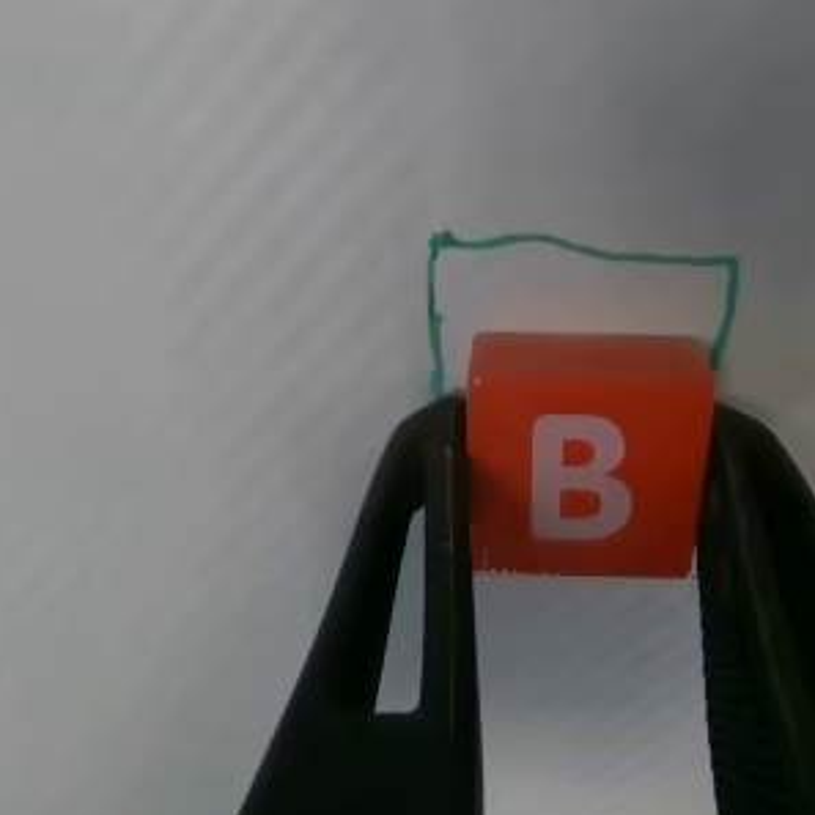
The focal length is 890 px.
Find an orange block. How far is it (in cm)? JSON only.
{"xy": [585, 402], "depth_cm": 10.8}
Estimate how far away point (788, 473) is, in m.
0.10
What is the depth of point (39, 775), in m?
0.16
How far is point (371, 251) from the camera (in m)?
0.11
